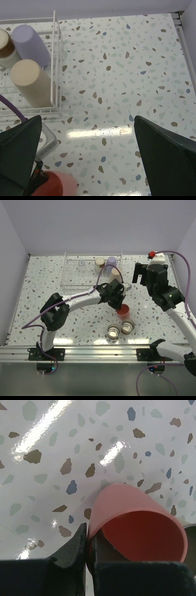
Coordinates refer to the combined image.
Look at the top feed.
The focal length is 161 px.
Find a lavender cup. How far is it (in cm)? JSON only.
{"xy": [33, 45], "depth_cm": 38.5}
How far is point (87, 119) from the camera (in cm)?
46.4
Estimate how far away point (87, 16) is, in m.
0.586
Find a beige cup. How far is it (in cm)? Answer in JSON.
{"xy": [31, 82], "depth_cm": 31.2}
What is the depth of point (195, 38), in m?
0.542
